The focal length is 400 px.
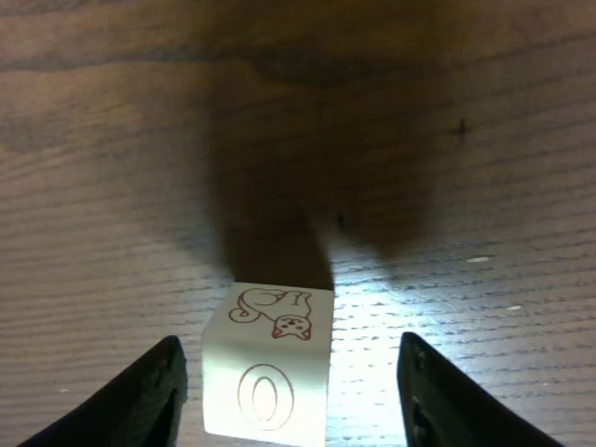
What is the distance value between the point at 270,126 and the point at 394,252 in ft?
0.157

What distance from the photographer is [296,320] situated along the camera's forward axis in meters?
0.100

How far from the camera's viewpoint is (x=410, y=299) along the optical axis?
115mm

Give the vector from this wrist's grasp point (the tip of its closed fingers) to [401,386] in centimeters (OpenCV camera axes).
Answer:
(2.8, 0.4, 0.0)

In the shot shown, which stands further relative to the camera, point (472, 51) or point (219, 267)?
point (219, 267)

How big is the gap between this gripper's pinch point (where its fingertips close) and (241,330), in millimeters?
13

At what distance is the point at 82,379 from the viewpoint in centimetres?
13.7

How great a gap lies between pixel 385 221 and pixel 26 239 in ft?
0.364

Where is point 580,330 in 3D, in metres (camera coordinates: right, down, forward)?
(0.077, 0.029, 0.111)

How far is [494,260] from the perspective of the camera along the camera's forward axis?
10.9 cm

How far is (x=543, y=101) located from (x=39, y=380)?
0.586 ft

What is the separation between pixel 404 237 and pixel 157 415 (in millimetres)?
73

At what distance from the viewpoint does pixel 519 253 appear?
0.353 ft

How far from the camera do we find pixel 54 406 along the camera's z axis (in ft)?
0.467

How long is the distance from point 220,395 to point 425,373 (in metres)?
0.046

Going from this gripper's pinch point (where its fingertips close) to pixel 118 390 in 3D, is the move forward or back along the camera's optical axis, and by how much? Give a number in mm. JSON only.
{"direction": "back", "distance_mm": 29}

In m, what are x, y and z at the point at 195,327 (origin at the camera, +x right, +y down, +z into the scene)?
(-0.032, 0.033, 0.126)

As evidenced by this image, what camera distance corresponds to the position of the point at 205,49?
10.3 centimetres

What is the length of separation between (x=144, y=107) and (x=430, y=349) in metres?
0.094

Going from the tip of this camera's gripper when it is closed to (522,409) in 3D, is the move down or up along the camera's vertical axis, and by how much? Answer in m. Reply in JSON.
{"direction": "down", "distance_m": 0.020}

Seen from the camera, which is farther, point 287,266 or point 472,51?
point 287,266

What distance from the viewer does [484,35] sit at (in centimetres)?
9.5

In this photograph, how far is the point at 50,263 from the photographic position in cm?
12.6

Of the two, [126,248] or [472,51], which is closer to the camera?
[472,51]

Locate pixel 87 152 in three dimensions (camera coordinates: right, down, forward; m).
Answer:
(-0.061, -0.021, 0.114)
